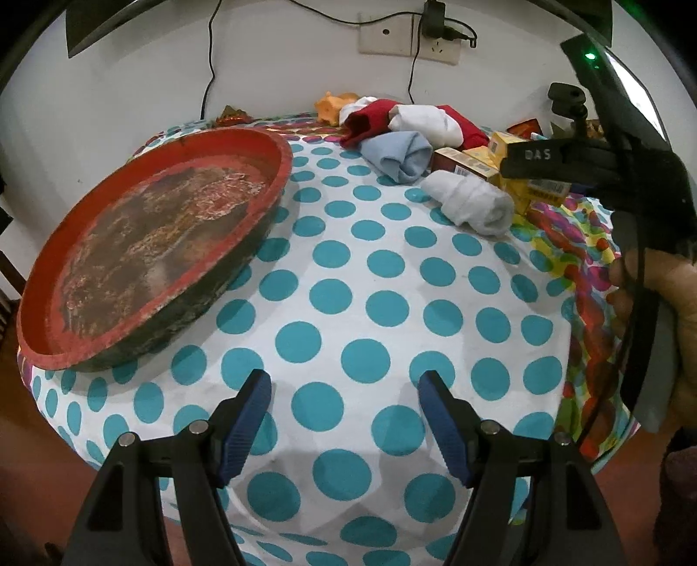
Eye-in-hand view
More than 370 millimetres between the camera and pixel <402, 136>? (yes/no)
No.
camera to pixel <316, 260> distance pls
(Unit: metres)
0.171 metres.
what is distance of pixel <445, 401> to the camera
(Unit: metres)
0.087 metres.
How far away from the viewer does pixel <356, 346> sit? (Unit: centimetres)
13.6 centimetres.
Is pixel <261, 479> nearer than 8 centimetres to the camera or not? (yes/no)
No.
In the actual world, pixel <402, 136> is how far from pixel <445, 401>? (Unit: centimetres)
22.0 centimetres.
